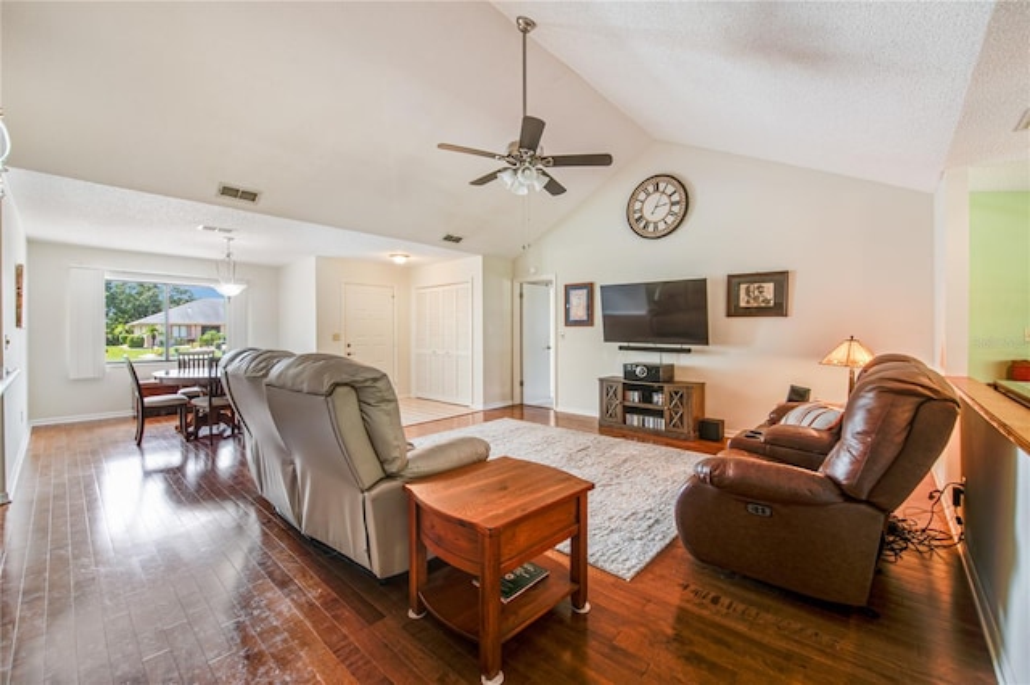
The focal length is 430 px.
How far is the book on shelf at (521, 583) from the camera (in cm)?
186.4
